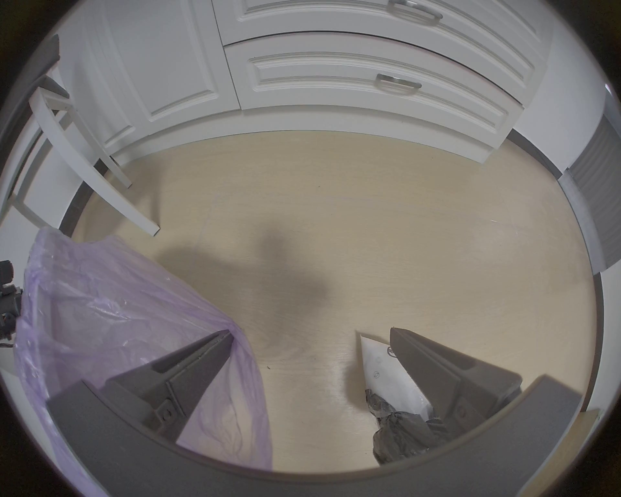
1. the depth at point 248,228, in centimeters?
roughly 30.0 cm
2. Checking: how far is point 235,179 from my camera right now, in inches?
roughly 14.0 in
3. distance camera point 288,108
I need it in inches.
roughly 14.3 in
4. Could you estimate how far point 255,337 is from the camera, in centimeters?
roughly 22.6 cm
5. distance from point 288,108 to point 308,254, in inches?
roughly 15.6 in
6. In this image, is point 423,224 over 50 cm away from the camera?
nope
